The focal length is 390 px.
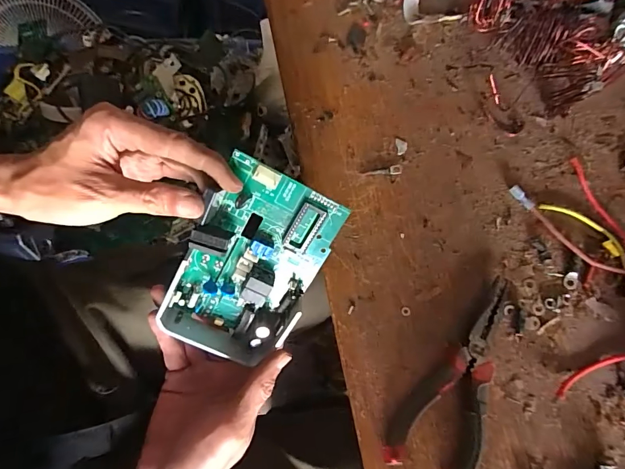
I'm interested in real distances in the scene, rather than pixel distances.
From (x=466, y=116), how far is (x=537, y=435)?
0.26 m

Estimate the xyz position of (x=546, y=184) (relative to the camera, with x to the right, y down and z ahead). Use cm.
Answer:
(19.9, -4.2, 33.5)

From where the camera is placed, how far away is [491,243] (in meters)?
0.32

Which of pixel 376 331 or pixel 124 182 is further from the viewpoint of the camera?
pixel 376 331

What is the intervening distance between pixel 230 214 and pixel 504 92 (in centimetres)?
27.4

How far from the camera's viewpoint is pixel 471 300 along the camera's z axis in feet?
0.99

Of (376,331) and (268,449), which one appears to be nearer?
(376,331)

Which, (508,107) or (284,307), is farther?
(508,107)

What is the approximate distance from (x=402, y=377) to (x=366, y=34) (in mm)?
309

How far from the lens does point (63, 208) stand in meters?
0.24

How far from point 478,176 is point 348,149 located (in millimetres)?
113

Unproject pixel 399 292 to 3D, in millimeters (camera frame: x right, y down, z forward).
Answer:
(68, 46, 303)

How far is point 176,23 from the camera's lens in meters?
1.05

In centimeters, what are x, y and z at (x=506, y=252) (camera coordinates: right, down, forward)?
(15.7, 1.5, 31.4)

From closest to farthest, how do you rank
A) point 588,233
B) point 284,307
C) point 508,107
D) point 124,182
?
point 124,182, point 284,307, point 588,233, point 508,107

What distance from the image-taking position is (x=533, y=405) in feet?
0.92

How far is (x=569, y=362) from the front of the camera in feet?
0.95

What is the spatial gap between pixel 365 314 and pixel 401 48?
0.821 feet

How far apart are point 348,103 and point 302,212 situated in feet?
0.47

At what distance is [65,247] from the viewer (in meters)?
0.57

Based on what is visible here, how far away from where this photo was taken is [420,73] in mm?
366

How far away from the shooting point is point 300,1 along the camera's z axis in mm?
389

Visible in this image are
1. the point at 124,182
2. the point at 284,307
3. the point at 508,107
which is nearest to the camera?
the point at 124,182
